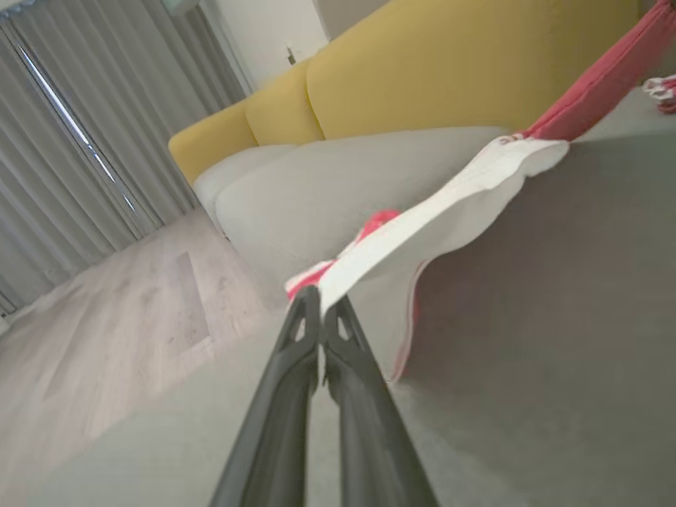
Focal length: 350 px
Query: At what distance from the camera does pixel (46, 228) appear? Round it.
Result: Roughly 287 centimetres.
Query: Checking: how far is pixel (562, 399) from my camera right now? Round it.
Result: Somewhere near 18 centimetres.
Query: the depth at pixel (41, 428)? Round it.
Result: Estimated at 106 centimetres.
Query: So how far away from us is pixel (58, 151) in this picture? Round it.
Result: Estimated at 280 centimetres.
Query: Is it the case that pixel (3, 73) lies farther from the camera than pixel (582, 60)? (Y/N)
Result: Y
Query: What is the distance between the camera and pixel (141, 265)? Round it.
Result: Close to 236 centimetres.
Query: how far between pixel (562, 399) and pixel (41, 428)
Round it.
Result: Just about 153 centimetres.
